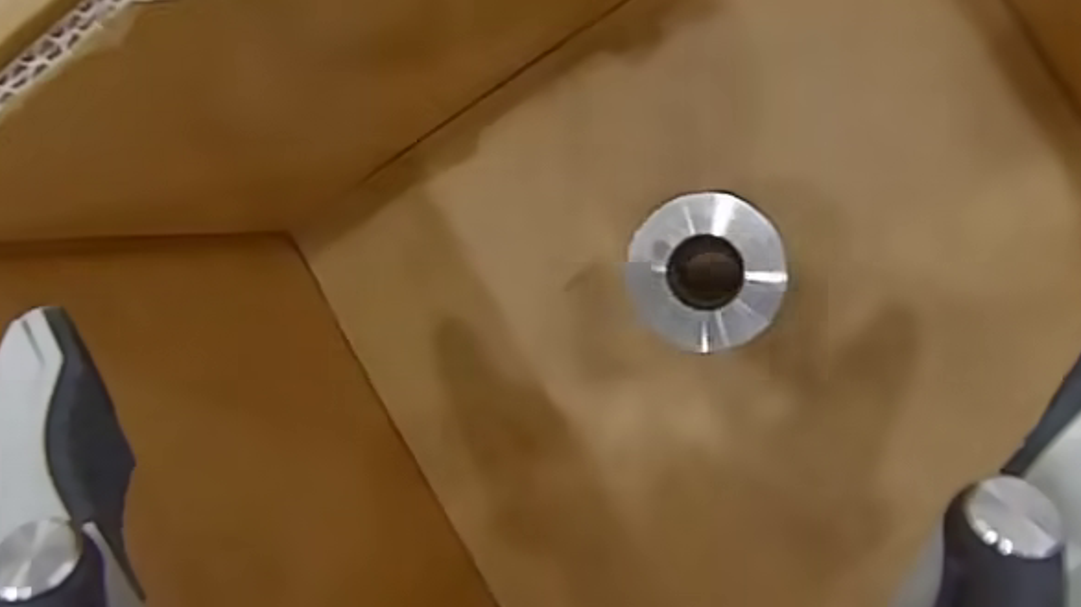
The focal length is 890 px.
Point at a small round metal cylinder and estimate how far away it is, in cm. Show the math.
Position in the image: (703, 261)
Endpoints: (695, 192), (718, 351)
Size in pixels = √((718 − 695)² + (351 − 192)²) = 161 px
Physical size ≈ 3.8 cm
Distance from the camera = focal length × physical size / size in pixels = 890 × 3.8 / 161 = 21.0 cm
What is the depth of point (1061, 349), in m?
0.23
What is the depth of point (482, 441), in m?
0.28
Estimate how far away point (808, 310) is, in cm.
25.0
